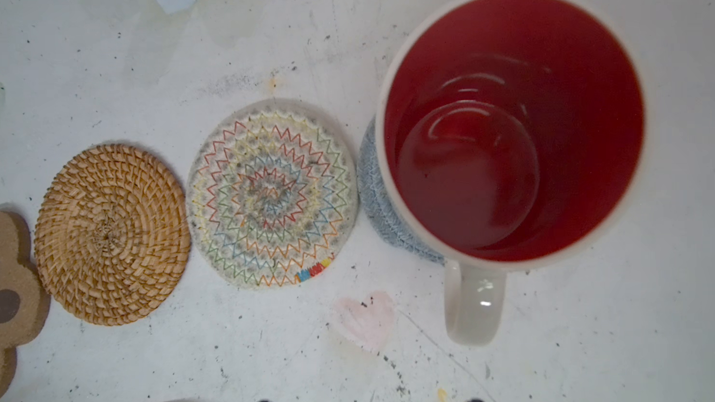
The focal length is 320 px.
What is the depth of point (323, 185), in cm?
19.0
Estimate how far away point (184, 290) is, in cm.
20.2
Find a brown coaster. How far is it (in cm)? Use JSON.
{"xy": [113, 242], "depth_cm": 20.4}
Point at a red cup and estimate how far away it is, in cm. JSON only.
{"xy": [511, 117], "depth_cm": 17.1}
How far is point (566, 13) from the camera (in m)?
0.103
